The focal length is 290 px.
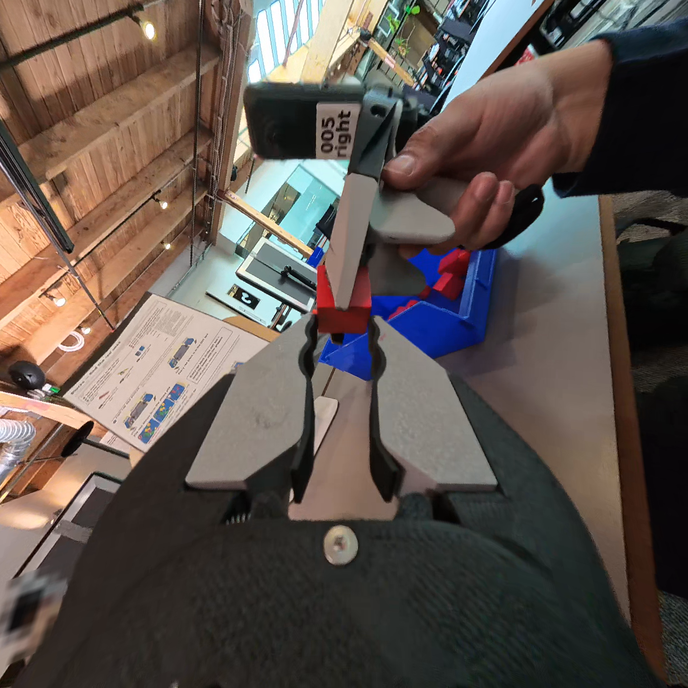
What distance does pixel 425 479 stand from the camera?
6.4 cm

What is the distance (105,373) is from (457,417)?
76.5 cm

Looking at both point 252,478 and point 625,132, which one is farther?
point 625,132

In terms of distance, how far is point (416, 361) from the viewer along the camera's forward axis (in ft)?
0.33

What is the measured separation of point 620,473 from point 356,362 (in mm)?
351

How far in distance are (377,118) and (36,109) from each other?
4.05 meters

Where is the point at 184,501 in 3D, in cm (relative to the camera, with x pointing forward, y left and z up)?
(6.0, 3.3, -3.3)

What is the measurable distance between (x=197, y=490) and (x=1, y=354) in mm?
5840

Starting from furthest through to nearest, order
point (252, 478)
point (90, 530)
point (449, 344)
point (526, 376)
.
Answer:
point (90, 530) > point (449, 344) > point (526, 376) > point (252, 478)

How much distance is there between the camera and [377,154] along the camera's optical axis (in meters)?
0.14

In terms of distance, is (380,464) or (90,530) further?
(90,530)

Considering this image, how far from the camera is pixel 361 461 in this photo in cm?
43.2

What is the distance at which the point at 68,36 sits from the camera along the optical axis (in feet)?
7.60

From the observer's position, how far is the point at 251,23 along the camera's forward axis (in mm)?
3565

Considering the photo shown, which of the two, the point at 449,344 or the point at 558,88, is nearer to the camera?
the point at 558,88

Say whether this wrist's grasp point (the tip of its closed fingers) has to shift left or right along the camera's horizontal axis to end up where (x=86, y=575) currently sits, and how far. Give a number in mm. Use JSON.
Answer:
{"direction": "left", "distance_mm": 44}

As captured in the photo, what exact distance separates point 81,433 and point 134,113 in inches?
138.93

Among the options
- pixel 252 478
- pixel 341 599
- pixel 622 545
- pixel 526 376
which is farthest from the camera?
pixel 526 376

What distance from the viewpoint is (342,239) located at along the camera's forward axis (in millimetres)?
132

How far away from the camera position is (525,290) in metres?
0.33

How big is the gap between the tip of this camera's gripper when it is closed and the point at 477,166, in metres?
0.13

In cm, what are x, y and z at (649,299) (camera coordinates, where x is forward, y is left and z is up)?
(76.8, -81.3, 12.0)

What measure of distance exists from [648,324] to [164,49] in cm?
516.5

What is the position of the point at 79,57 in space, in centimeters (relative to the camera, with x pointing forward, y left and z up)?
(256.7, 235.3, 254.7)

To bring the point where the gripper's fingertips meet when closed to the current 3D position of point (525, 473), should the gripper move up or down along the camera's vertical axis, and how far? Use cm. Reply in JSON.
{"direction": "down", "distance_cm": 4.3}

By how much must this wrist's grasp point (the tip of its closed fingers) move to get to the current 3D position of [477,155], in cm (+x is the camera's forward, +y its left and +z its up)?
(1.8, -7.9, 9.7)

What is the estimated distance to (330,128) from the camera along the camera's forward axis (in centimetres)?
20.4
